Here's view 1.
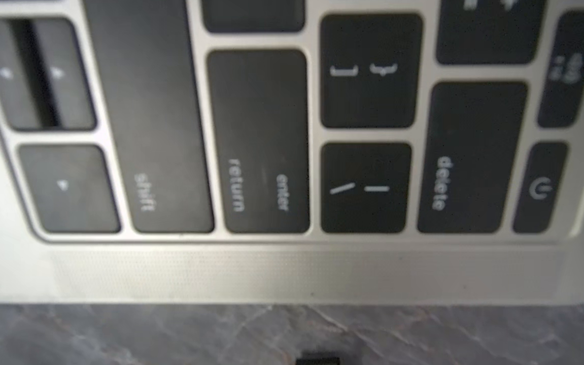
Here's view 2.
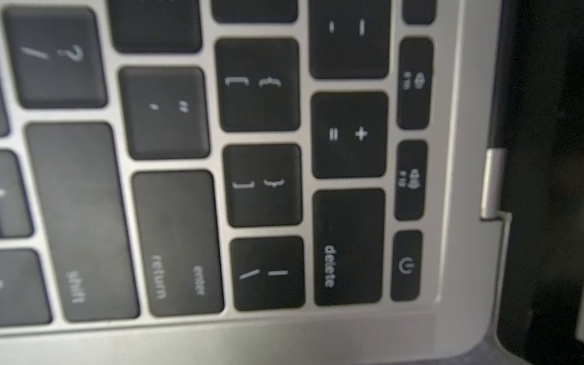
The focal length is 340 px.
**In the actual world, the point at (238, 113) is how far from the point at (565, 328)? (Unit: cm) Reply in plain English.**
Straight line: 8.1 cm.

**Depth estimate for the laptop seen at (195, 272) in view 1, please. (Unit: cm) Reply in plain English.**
The depth is 7.1 cm.

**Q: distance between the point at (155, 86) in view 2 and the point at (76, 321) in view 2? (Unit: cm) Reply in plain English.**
roughly 5.2 cm

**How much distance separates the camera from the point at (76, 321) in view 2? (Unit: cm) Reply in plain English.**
7.8 cm or so.

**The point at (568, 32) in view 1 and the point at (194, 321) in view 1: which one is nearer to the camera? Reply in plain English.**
Should be the point at (568, 32) in view 1.

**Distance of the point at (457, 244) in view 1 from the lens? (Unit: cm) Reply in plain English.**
The depth is 6.5 cm.

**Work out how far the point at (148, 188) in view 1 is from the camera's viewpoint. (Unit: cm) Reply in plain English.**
It's 6.7 cm away.

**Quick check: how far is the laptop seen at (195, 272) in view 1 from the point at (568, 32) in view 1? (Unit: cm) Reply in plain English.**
~7.7 cm

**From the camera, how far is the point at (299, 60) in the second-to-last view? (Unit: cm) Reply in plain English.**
Looks like 5.7 cm.

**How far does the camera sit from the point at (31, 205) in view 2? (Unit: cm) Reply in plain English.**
The depth is 7.3 cm.

